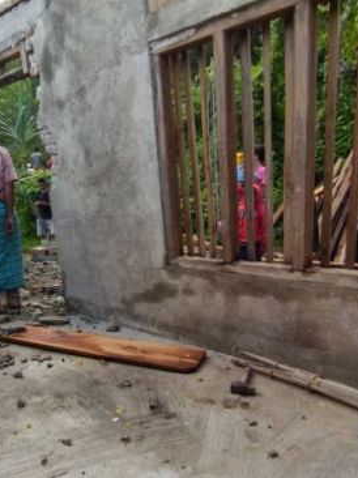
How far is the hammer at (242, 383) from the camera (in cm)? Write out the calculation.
Opposite edges: (246, 367), (246, 396)
Real size across the view ≈ 17.7 cm
Apparent size = 396 - 367 = 29 px
Focal length ≈ 400 px
Distance = focal length × real size / apparent size = 400 × 17.7 / 29 = 244.1 cm
